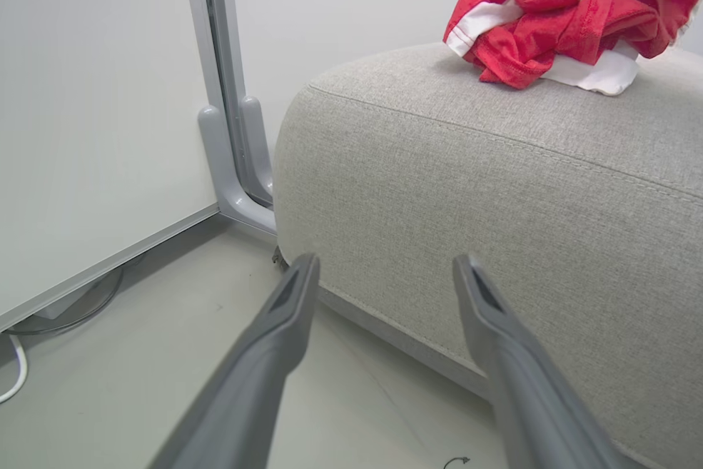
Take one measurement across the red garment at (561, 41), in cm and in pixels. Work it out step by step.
Real size ~ 19.7 cm
Endpoints: (443, 41), (673, 41)
Size in the image = 673 - 443 = 230 px
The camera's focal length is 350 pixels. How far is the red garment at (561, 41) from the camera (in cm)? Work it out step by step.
Depth = focal length * real size / size in the image = 350 * 19.7 / 230 = 30.0 cm
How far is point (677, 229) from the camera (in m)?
0.213
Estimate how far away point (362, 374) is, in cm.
46.2
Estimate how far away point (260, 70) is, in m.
0.593
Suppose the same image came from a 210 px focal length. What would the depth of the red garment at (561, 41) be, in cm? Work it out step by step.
Depth = focal length * real size / size in the image = 210 * 19.7 / 230 = 18.0 cm
